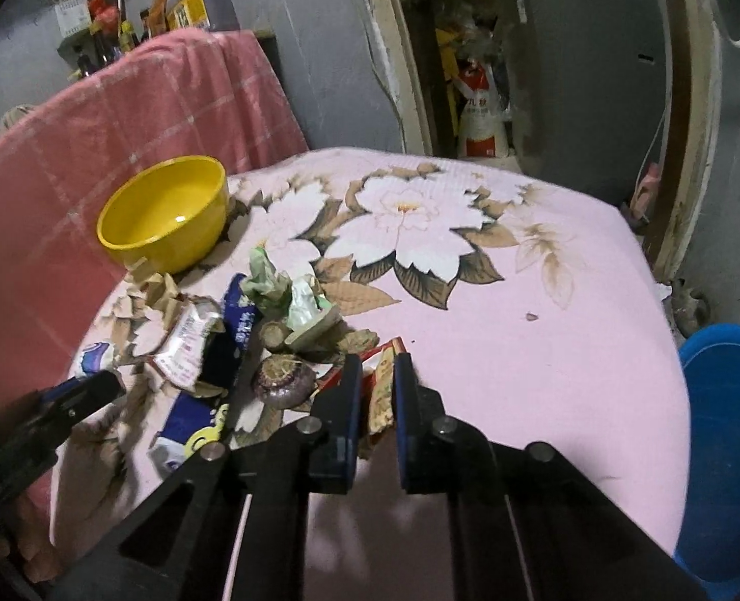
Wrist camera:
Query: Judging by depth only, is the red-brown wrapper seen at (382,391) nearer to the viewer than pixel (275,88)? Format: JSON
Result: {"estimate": true}
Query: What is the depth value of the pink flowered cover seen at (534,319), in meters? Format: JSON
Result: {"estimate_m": 0.146}
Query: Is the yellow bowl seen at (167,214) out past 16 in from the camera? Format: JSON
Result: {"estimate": false}
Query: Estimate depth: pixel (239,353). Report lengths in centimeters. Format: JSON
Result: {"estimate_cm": 16.8}
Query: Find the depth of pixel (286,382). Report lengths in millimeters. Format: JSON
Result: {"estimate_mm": 153}
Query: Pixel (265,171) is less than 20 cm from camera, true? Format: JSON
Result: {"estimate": false}
